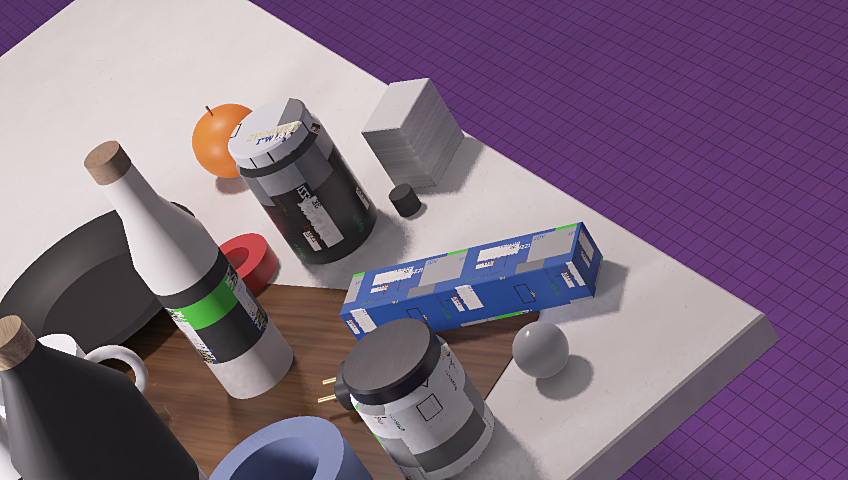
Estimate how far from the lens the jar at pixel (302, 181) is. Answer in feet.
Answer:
5.6 ft.
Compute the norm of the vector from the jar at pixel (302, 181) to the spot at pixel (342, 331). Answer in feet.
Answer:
0.4 ft.
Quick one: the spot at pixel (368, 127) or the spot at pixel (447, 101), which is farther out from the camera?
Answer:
The spot at pixel (447, 101).
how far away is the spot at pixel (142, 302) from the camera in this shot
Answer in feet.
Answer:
6.0 ft.
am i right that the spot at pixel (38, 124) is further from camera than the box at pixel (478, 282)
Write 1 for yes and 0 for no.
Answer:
1
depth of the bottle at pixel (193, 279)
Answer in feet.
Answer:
5.2 ft.
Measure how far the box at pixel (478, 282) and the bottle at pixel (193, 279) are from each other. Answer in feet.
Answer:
0.7 ft.
